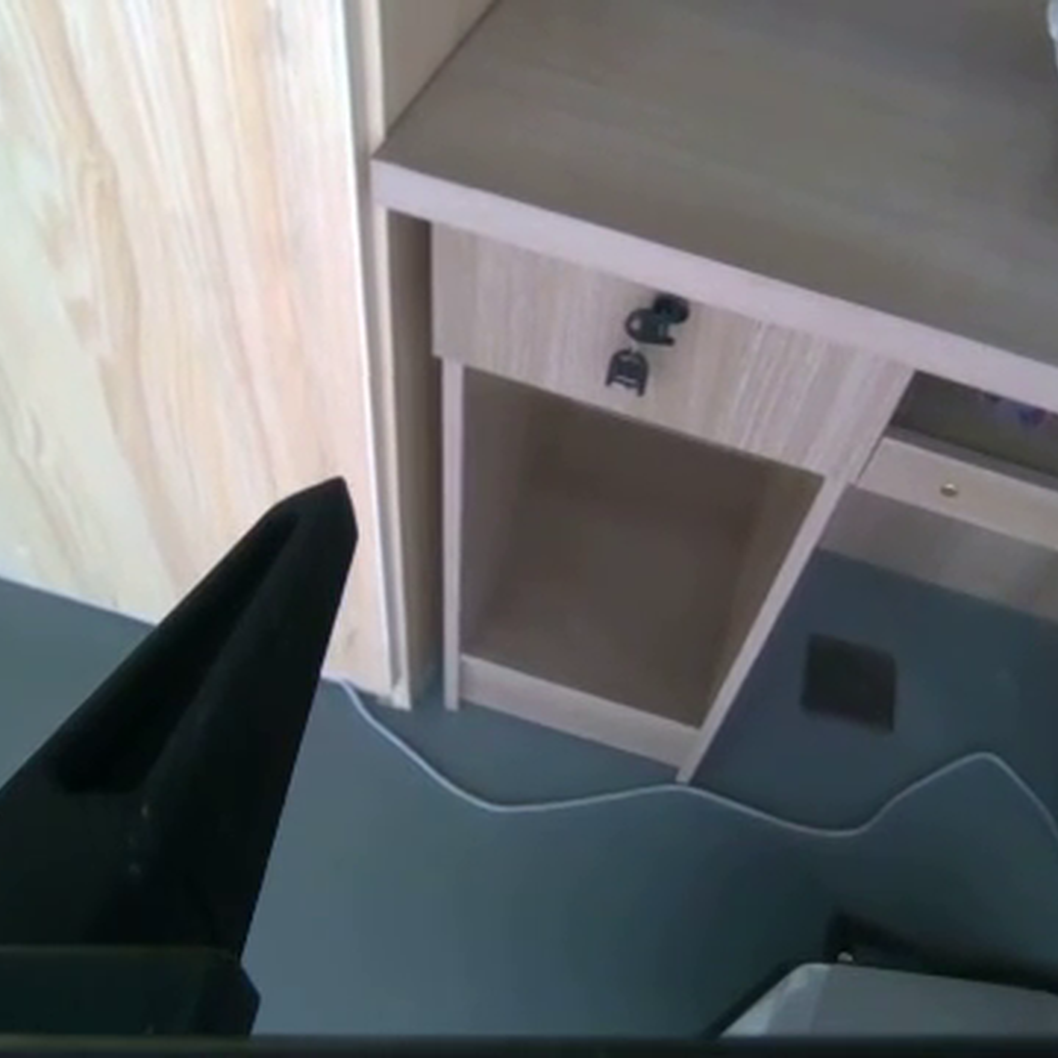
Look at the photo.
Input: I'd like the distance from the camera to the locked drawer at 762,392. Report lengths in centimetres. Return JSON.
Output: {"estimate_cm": 59.2}
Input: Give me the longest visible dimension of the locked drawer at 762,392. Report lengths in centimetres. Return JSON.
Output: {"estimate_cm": 28.6}
